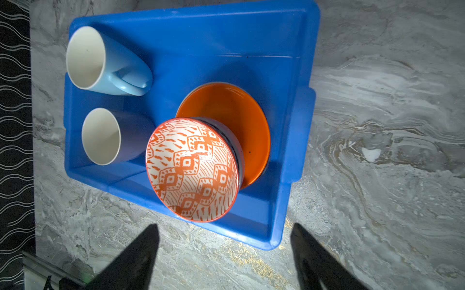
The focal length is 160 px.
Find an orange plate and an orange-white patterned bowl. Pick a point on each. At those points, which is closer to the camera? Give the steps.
Orange plate: at (218, 101), depth ≈ 23.5 cm
Orange-white patterned bowl: at (191, 163), depth ≈ 20.6 cm
Comparison: 20.6 < 23.5
Answer: orange-white patterned bowl
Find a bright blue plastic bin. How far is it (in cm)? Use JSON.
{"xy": [246, 44], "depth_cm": 23.3}
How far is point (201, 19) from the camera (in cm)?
19.2
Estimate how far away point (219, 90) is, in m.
0.230
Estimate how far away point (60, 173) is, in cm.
45.0
